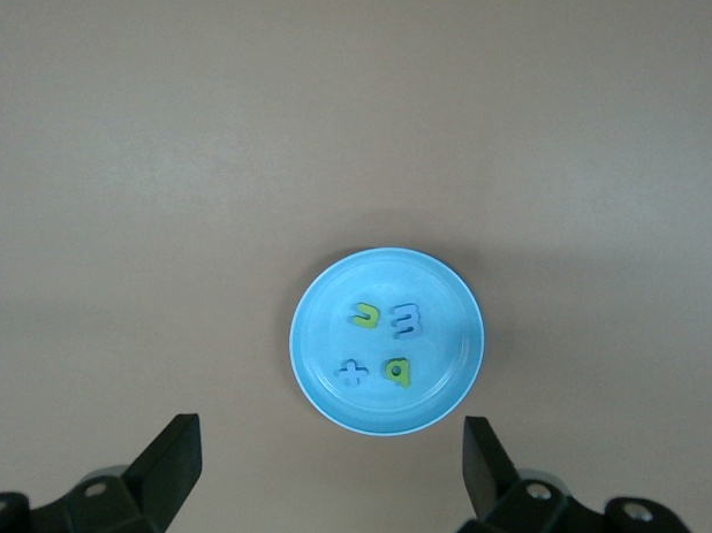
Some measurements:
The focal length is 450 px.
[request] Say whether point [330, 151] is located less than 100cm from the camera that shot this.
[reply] Yes.
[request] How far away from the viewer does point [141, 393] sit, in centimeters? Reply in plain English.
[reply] The depth of point [141, 393] is 47.9cm.
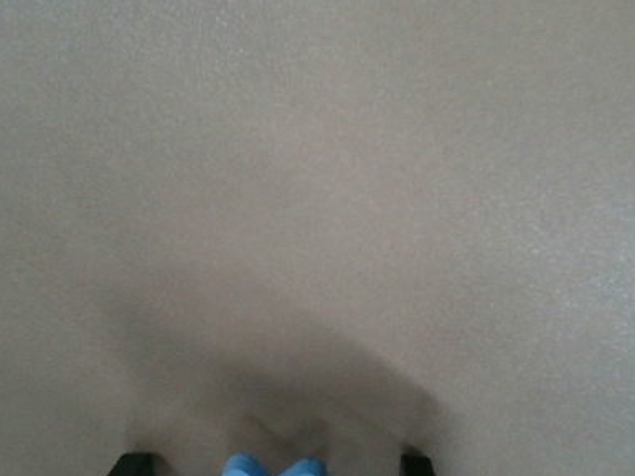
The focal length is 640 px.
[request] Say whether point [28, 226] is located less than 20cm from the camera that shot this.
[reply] Yes.
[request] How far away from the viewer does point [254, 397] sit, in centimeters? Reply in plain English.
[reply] The depth of point [254, 397] is 14.8cm.
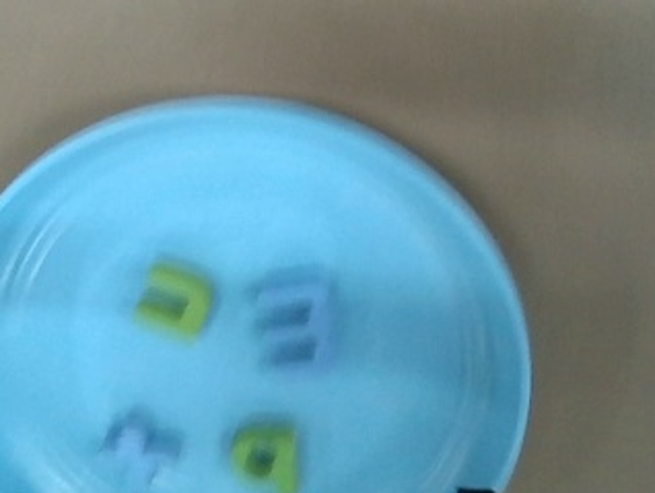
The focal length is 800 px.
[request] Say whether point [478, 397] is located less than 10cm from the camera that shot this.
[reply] No.
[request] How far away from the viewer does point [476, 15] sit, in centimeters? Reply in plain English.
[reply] The depth of point [476, 15] is 25.6cm.
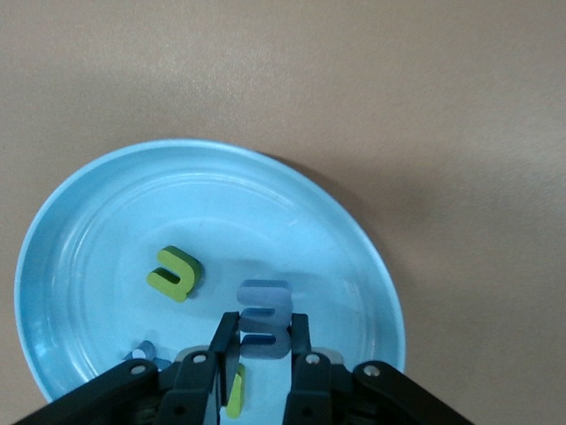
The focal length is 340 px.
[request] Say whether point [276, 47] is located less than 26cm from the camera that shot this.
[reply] Yes.
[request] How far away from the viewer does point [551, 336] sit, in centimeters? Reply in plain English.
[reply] The depth of point [551, 336] is 17.1cm.
